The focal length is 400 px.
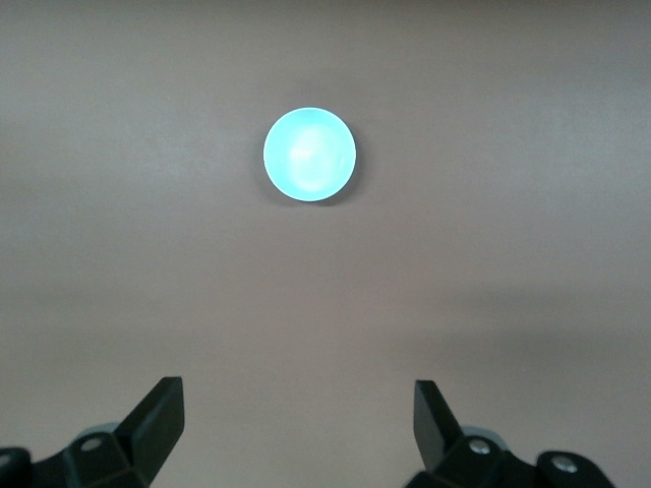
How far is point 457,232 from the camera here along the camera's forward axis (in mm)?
551

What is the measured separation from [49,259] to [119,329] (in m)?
0.149

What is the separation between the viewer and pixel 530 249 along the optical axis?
0.548 m

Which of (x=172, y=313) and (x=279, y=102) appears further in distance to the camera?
(x=172, y=313)

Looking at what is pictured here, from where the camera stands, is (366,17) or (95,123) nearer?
(366,17)

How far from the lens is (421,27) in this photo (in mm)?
523

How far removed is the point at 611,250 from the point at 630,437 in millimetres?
280

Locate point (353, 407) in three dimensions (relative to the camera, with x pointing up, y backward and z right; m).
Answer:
(-0.243, -0.589, 0.038)

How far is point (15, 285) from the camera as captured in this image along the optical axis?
59.5 centimetres

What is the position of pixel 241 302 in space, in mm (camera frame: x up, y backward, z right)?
(-84, -580, -127)

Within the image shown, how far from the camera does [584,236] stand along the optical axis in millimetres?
542

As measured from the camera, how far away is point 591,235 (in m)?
0.541

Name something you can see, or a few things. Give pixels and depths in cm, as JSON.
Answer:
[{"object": "blue bowl", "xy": [309, 155], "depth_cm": 54.6}]

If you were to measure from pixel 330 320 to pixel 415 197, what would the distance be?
0.214 meters

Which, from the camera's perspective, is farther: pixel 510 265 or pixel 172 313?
pixel 172 313

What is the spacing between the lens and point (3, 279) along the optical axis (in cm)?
59.5

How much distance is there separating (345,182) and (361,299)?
0.564 ft

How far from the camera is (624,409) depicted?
0.566 metres
